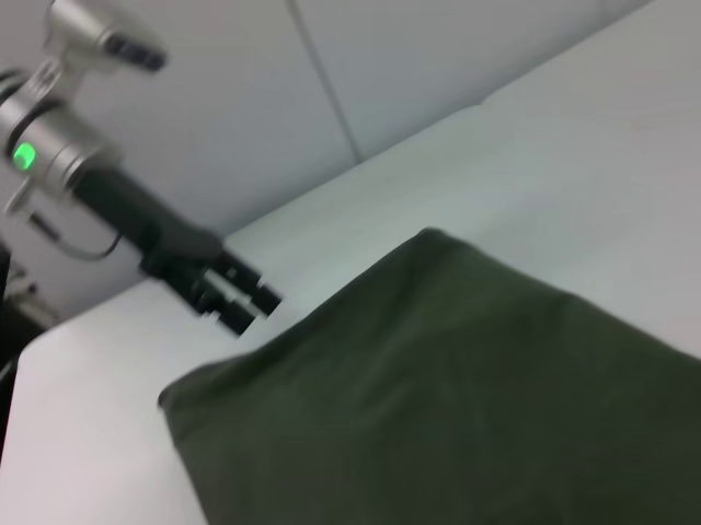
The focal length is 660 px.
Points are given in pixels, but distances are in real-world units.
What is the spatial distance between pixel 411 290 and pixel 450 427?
0.440 feet

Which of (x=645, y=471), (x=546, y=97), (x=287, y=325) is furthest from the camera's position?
(x=546, y=97)

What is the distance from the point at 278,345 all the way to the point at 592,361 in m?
0.207

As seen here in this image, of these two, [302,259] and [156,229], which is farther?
[302,259]

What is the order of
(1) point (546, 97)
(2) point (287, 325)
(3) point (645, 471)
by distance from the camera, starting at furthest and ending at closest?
(1) point (546, 97) > (2) point (287, 325) > (3) point (645, 471)

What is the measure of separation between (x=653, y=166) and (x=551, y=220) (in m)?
0.088

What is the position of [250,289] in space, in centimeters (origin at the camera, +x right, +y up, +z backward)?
(-7.6, -1.8, -47.2)

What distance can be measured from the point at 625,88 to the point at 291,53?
0.360 metres

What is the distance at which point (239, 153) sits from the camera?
77.1cm

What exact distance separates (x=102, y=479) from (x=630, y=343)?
33.2cm

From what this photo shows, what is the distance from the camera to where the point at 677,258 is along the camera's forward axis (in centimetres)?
39.3

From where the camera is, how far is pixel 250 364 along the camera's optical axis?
0.451 meters

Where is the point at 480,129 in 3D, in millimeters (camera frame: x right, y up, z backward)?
(136, 149, -734)

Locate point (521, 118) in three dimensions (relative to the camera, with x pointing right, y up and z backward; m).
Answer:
(0.177, 0.156, -0.713)

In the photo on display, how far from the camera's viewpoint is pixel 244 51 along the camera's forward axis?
74.3cm

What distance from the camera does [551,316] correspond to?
38.7 cm

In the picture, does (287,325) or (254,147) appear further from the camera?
(254,147)

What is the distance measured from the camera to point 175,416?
444 mm

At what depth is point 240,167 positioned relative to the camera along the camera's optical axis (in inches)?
30.53

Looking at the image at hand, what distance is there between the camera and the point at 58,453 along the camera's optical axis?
1.583ft

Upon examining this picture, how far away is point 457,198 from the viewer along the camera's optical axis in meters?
0.599

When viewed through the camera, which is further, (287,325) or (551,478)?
(287,325)

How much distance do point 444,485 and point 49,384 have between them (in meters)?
0.422
